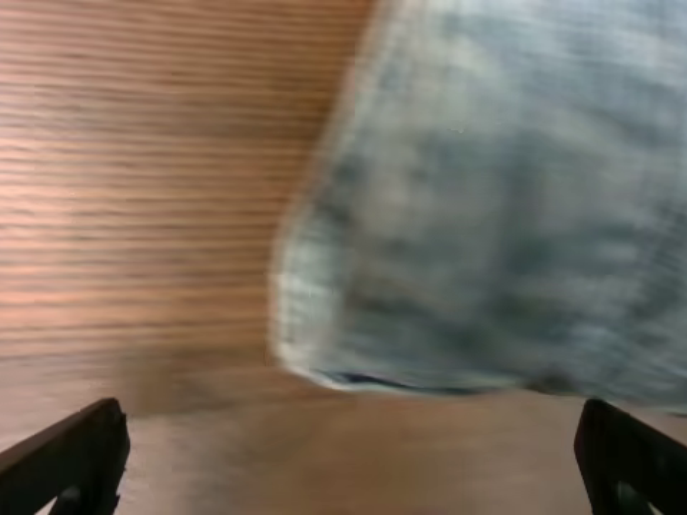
Judging by eye, the spot at (298, 53) is 11.3 cm from the camera.
The vector from the spot at (298, 53) to the spot at (546, 178) has a length of 7.6 cm.
The photo places the spot at (674, 424) at a depth of 15.1 cm.
Looking through the camera, the spot at (546, 178) is about 13.0 cm away.
From the lens, the spot at (536, 72) is about 12.6 cm away.
